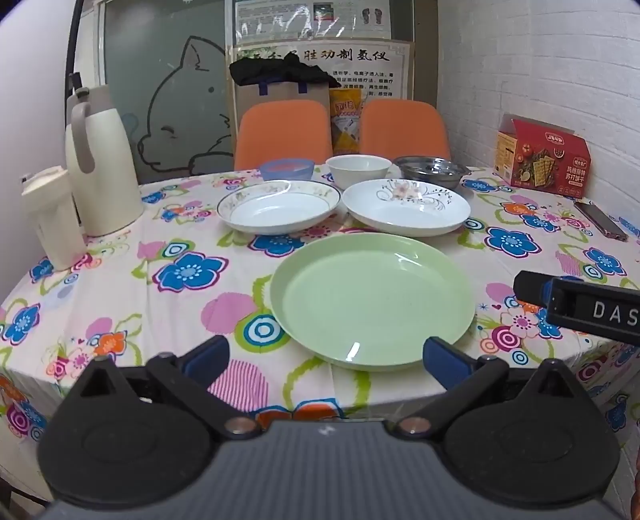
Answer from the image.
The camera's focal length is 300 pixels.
Give me the direct distance from the green plate at 371,298 to point 176,301. A rough figure will do. -> about 7 inches
is the green plate at 371,298 further away than 25 inches from cam
Reply YES or NO. -> NO
Please tell me the depth of point 343,135 as seen from the camera. A rough figure will do. -> about 52 inches
What's the distance from my viewpoint to point 444,208? A rough figure will do. -> about 16 inches
Point 276,372 and point 257,126: which one is nearer to the camera? -> point 276,372
